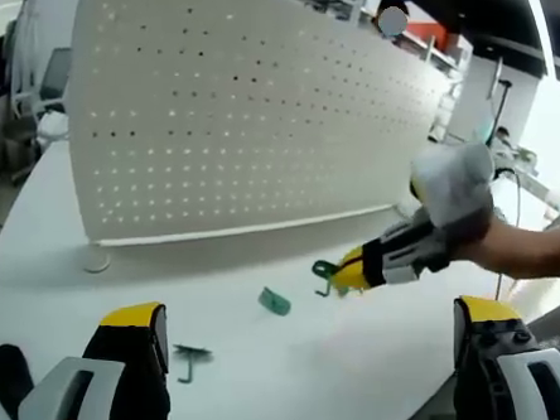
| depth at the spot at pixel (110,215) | 33.5 cm. |
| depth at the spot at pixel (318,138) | 43.0 cm. |
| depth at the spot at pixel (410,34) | 274.7 cm. |
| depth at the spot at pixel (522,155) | 257.4 cm. |
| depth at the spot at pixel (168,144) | 32.2 cm. |
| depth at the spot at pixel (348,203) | 57.1 cm. |
